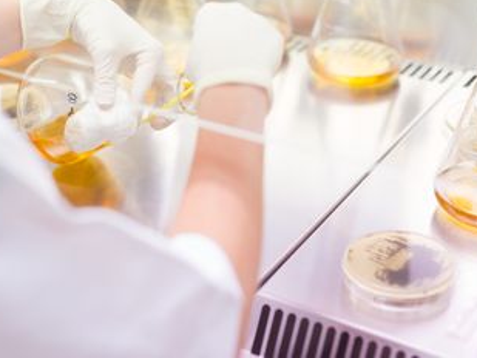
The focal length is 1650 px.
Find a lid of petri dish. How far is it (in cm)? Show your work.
Location: (399, 273)
Endpoints: (343, 264), (453, 281)
Size in pixels = √((453 − 343)² + (281 − 264)²) = 111 px
Real size ≈ 8.9 cm
Depth = focal length × real size / size in pixels = 1650 × 8.9 / 111 = 132.3 cm
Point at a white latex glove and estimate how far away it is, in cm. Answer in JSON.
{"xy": [104, 51], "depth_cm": 134.5}
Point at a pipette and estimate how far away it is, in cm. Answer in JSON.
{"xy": [145, 108], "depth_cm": 128.8}
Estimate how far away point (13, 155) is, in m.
1.034
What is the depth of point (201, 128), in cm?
122.7
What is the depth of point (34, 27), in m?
1.386
